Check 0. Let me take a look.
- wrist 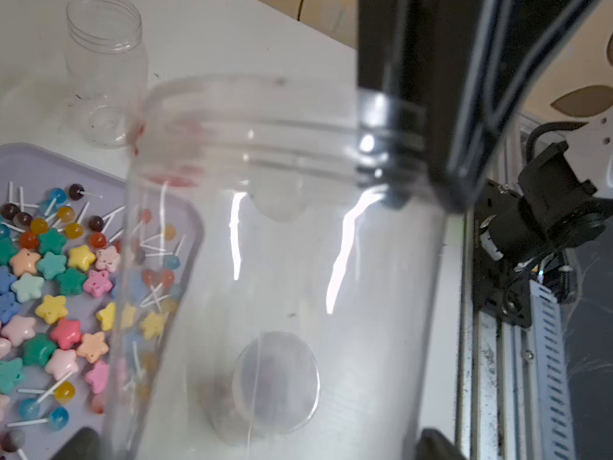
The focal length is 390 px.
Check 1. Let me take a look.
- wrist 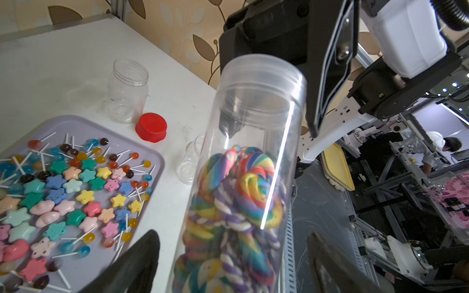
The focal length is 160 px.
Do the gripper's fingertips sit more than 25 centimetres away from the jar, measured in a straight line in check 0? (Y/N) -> Y.
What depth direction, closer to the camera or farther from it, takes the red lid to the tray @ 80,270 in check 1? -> closer
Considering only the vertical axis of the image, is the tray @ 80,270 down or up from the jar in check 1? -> down
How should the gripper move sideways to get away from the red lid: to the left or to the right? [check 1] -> right
